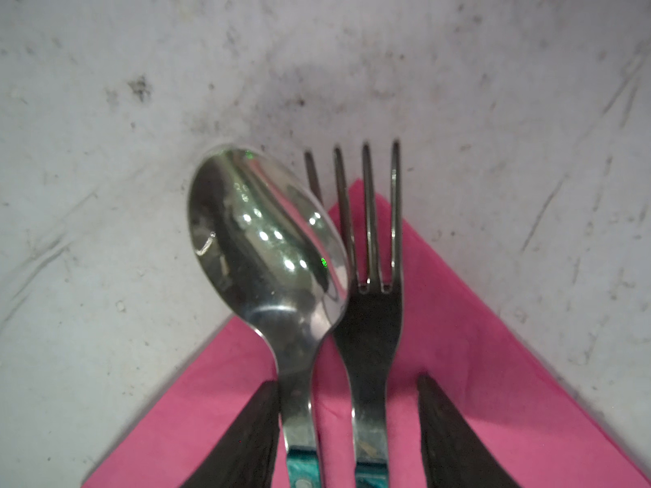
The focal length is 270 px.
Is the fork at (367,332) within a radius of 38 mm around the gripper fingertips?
Yes.
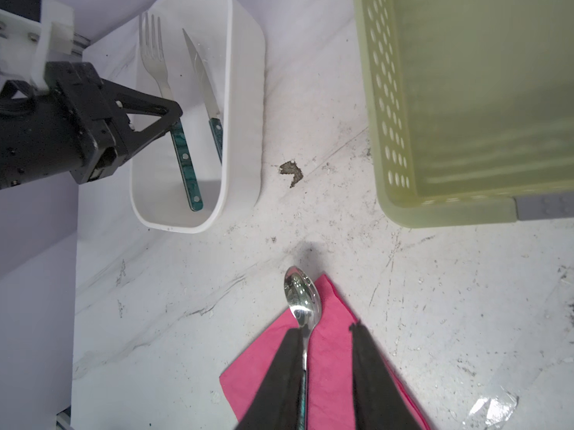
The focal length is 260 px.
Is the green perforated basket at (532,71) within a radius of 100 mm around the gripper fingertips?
No.
